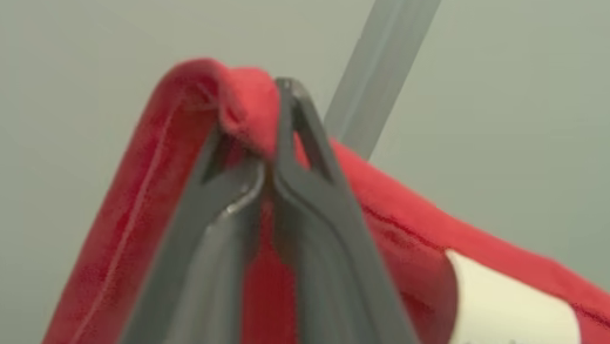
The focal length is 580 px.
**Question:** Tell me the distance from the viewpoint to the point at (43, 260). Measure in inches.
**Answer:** 21.6

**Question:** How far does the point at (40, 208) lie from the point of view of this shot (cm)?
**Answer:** 52.6

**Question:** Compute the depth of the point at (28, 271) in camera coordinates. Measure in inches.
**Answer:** 21.6

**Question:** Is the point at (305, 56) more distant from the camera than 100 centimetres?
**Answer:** No

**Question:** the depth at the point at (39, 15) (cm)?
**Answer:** 45.1

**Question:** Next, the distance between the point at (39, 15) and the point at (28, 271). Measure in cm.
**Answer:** 25.0

